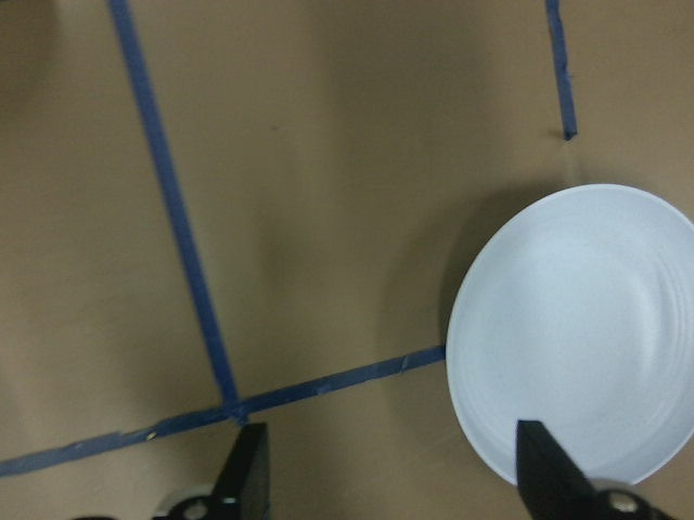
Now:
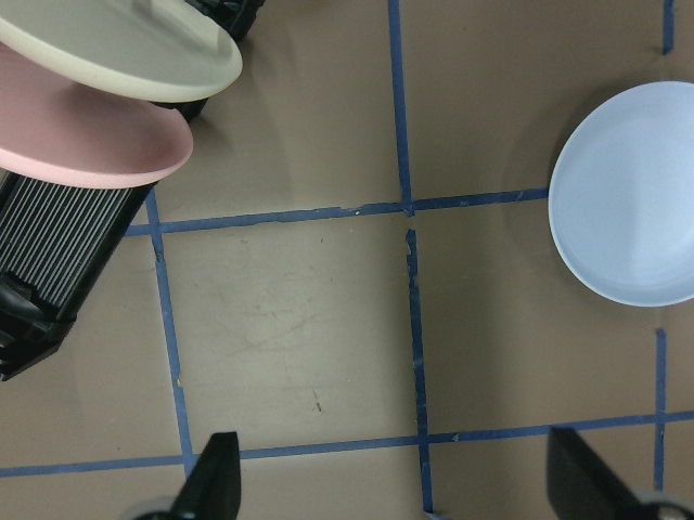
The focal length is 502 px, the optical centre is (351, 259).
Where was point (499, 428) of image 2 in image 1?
out of view
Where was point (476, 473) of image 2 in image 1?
out of view
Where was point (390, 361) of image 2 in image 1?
out of view
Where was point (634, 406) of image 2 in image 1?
out of view
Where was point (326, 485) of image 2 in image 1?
out of view
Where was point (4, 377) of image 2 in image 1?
out of view
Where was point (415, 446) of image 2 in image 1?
out of view
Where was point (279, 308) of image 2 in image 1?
out of view
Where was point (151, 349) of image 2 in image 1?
out of view
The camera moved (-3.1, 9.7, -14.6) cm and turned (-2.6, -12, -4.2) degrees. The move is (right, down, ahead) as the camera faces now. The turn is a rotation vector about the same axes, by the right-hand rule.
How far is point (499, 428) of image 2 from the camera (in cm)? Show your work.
Same point in image 1: out of view, so can't triangulate
Depth ~ 51.2 cm
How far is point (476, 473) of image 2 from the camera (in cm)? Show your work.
Same point in image 1: out of view, so can't triangulate
Depth ~ 52.1 cm
